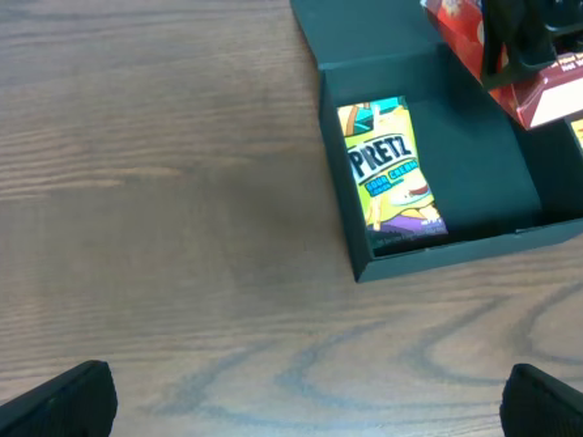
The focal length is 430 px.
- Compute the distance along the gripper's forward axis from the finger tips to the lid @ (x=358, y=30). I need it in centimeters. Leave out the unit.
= 38.4
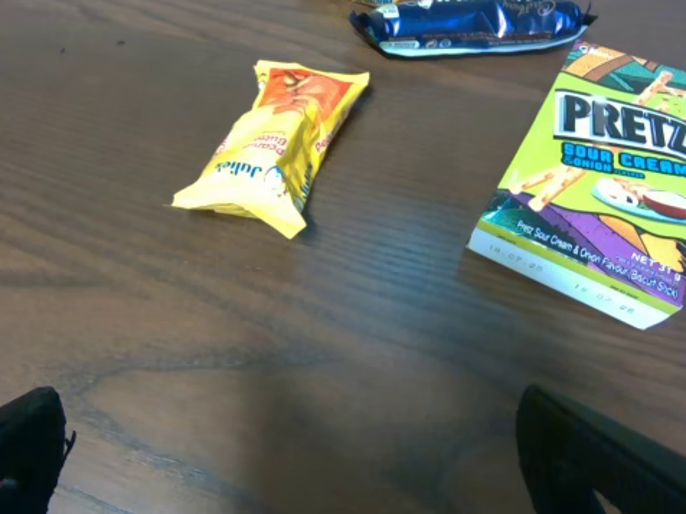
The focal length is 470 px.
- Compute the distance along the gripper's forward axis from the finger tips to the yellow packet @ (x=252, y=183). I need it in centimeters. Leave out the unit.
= 12.7
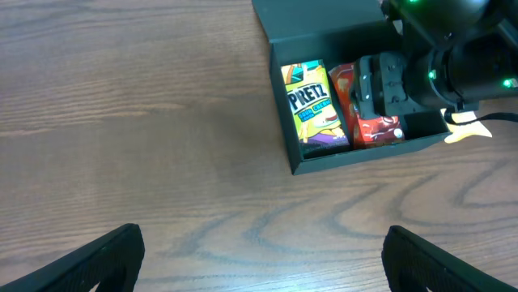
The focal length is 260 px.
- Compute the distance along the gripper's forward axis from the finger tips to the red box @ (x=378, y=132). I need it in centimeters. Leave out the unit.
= 26.2
